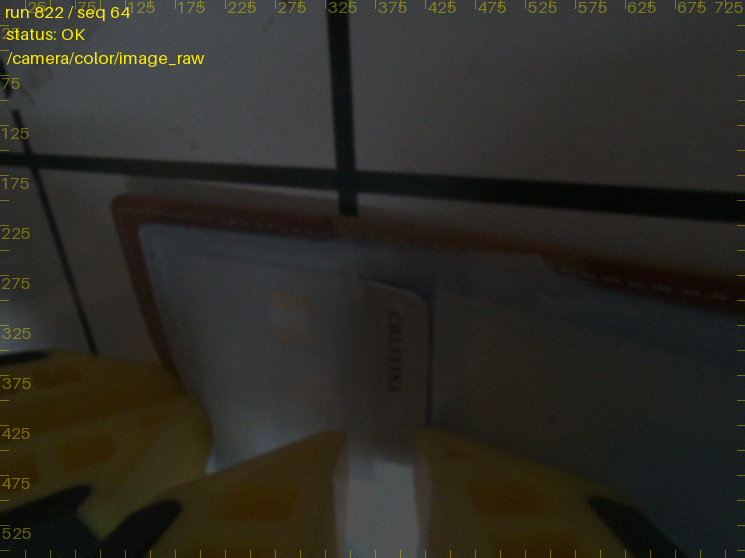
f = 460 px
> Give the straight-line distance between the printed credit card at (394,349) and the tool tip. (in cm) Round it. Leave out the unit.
2
